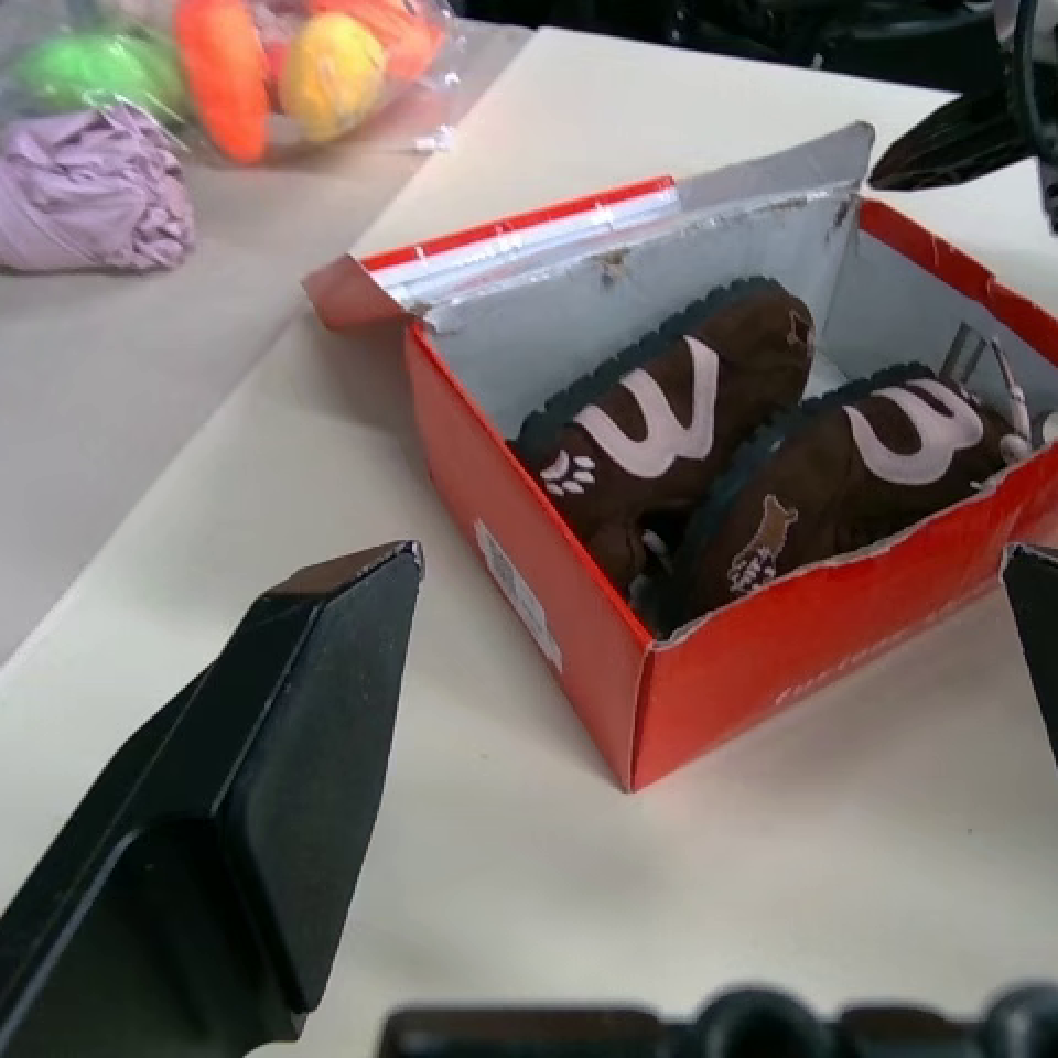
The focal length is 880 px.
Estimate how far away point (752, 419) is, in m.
0.283
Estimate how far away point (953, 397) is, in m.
0.281
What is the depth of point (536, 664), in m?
0.270
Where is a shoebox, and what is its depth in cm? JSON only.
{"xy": [523, 303], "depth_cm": 26.7}
